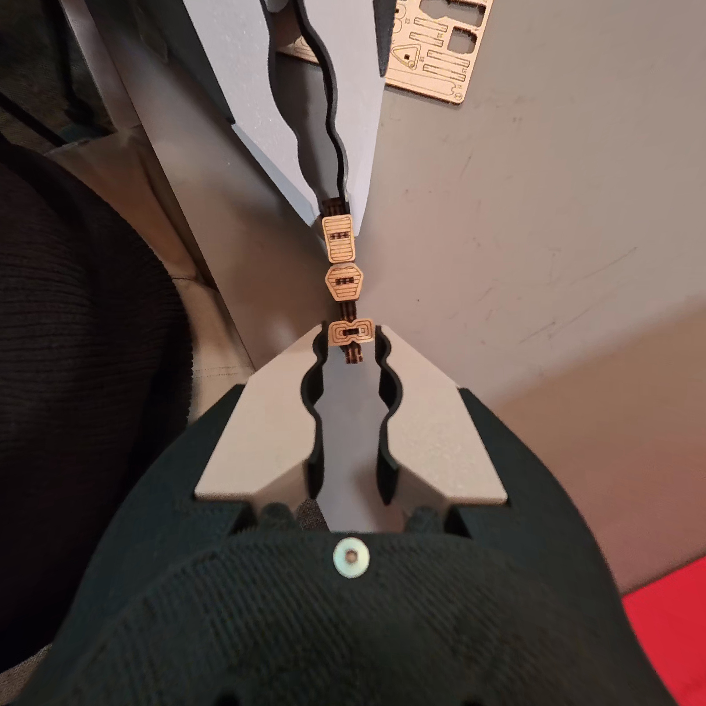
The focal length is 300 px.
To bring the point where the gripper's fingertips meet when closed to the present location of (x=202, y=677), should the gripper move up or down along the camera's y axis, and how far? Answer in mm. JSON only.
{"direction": "down", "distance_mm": 56}

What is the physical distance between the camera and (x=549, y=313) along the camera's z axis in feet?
0.62

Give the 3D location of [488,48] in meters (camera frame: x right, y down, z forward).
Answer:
(0.089, -0.198, 0.193)

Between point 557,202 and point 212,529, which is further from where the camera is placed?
point 557,202

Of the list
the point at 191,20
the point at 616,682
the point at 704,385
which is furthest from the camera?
the point at 704,385

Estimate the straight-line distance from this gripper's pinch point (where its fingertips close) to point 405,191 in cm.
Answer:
10.3

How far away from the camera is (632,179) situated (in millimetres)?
191

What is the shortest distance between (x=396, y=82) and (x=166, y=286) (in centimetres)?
22.0

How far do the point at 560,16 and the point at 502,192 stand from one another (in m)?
0.12

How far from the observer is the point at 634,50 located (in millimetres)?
193

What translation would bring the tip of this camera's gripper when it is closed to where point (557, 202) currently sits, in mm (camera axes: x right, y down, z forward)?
(132, -83, 38)

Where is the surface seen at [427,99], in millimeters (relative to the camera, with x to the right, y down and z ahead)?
(49, -165, 193)

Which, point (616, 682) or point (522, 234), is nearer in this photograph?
point (616, 682)

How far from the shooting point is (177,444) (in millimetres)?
74

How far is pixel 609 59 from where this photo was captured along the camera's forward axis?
193 mm

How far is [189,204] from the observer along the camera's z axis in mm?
189

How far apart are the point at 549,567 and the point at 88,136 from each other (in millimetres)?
1343

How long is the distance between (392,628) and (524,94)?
27.7 cm

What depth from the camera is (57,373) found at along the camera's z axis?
6.30 inches

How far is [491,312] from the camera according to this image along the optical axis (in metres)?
0.19

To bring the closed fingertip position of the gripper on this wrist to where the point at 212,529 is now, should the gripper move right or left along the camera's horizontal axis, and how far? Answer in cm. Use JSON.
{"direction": "left", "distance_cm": 2.7}

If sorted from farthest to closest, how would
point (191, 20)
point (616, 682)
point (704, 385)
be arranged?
point (704, 385), point (191, 20), point (616, 682)

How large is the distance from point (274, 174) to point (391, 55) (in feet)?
0.45

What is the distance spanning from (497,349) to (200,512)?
181 mm

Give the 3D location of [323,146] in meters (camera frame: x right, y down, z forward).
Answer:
(-0.019, -0.133, 0.192)

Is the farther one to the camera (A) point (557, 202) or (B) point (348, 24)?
(A) point (557, 202)

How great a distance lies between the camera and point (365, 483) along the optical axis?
0.609ft
